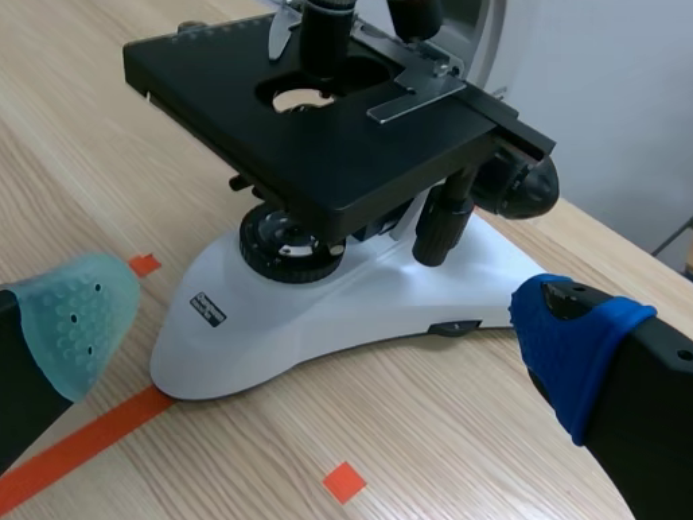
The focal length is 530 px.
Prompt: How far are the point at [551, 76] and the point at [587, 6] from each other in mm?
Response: ~174 millimetres

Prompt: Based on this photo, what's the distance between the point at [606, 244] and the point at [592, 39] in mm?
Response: Looks like 913 millimetres.

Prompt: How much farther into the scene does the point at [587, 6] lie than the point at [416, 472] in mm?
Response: Close to 872 millimetres.

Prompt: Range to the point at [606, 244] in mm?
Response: 532 millimetres.

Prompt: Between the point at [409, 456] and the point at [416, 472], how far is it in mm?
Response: ~11 millimetres

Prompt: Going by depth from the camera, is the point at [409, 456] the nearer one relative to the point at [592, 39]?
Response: Yes.

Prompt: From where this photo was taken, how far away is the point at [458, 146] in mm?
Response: Looks like 241 millimetres.

